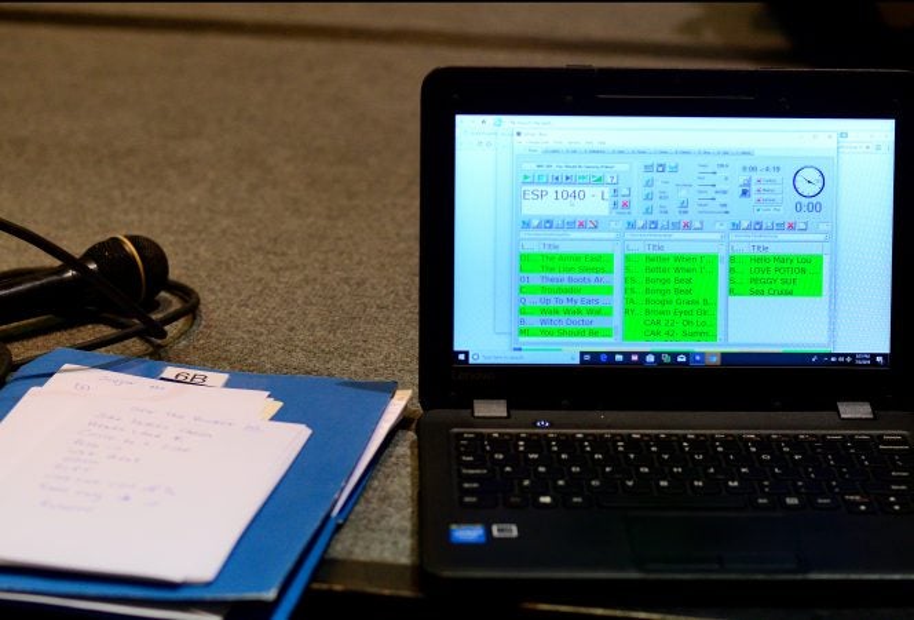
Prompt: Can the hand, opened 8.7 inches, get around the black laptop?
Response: no

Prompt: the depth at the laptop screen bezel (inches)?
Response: 39.6 inches

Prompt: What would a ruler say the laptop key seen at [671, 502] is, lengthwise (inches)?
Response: 3.2 inches

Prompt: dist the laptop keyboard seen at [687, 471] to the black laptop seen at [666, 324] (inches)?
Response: 4.0 inches

